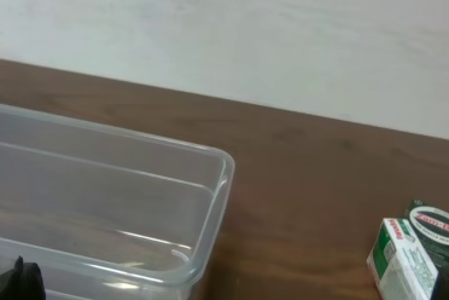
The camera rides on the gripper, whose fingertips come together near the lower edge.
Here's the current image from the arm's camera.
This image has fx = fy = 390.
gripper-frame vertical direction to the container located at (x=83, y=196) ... down
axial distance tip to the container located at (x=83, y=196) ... 8.5 in
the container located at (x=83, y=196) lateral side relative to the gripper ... left
